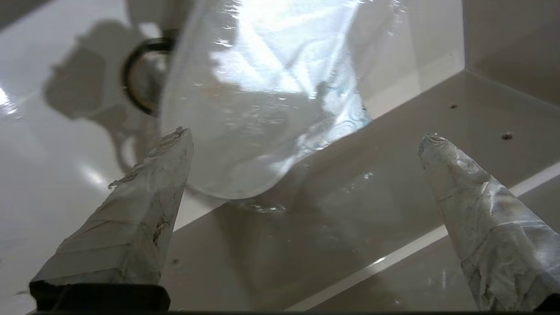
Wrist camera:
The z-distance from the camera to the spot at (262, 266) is 10.7 inches.
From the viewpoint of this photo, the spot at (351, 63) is 10.0 inches away.
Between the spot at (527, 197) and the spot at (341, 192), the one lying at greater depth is the spot at (341, 192).
